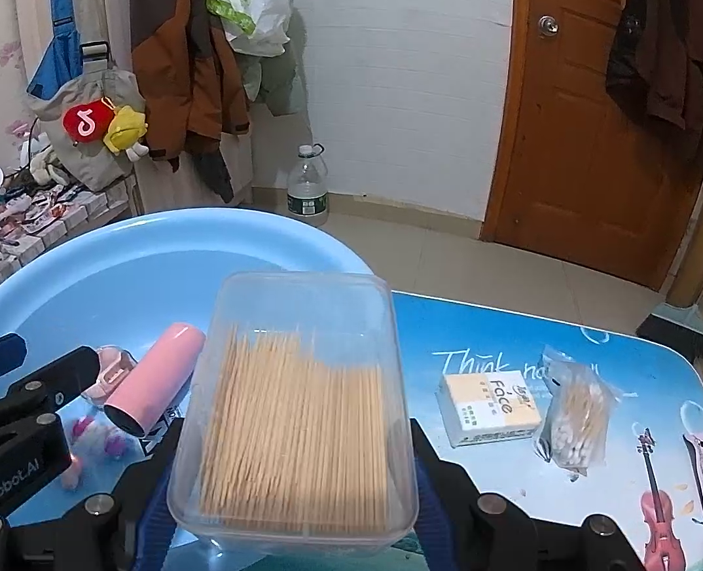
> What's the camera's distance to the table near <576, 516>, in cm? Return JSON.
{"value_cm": 19.3}
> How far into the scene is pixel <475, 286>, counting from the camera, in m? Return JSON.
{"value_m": 1.338}
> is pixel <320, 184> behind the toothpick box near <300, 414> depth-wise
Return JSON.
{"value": true}
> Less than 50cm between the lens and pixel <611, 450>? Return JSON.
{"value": true}
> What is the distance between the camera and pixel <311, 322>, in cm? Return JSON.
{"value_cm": 13.2}
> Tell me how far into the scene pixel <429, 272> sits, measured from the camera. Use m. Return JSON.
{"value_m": 1.384}
